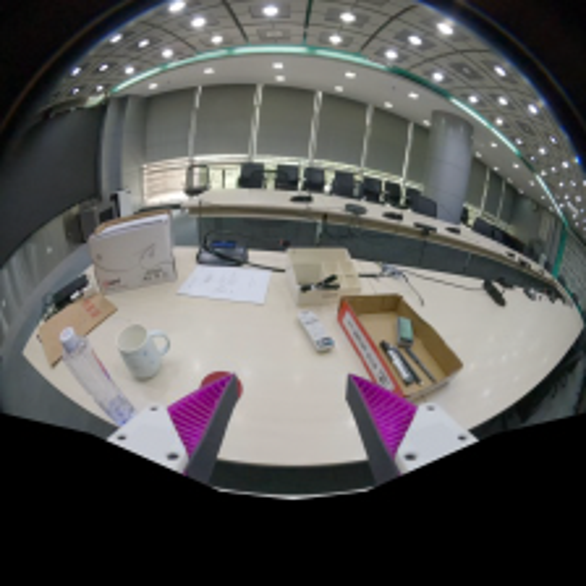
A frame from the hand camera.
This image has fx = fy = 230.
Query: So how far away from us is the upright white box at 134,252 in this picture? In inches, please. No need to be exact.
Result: Depth: 24 inches.
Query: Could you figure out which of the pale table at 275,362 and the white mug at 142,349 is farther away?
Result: The pale table is further away.
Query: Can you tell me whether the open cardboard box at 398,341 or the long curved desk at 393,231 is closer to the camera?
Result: The open cardboard box is nearer the lens.
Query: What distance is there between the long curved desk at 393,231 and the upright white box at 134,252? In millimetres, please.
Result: Straight line: 2023 millimetres.
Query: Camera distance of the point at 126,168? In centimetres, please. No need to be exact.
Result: It's roughly 317 centimetres from the lens.
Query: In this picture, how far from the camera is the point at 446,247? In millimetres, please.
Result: 2275 millimetres, roughly.
